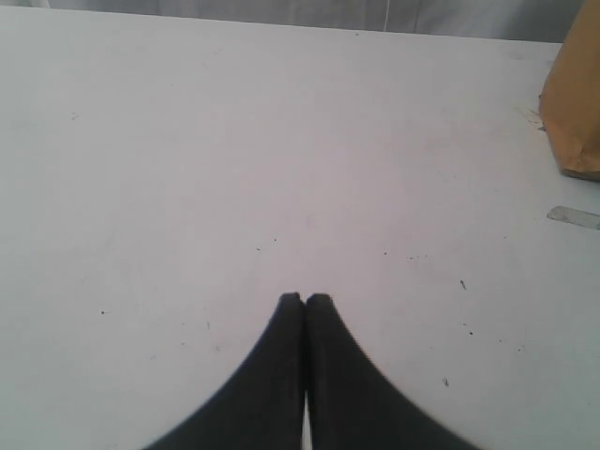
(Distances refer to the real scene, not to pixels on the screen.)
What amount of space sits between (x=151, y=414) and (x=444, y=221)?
24.6cm

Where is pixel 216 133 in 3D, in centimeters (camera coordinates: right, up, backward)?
(-8.1, 6.9, -44.9)

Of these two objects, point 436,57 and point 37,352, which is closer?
point 37,352

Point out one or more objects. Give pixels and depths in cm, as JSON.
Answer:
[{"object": "tape scrap", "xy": [572, 216], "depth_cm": 37.8}]

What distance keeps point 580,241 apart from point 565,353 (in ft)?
0.375

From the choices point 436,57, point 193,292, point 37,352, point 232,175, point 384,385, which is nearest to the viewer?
point 384,385

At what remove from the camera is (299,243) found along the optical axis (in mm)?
335

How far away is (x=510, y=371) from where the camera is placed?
0.865 ft

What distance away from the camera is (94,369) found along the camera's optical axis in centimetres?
25.2

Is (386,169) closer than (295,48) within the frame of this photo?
Yes

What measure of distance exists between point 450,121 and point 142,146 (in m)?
0.311

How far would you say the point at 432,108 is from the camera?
0.510m

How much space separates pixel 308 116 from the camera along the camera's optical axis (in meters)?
0.484

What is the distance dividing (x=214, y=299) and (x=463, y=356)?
15.3 cm

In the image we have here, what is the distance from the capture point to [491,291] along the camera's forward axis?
0.310 meters

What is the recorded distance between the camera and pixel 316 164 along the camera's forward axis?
41.5 cm

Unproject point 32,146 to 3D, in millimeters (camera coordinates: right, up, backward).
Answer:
(-238, 52, -416)

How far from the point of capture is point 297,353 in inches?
3.45
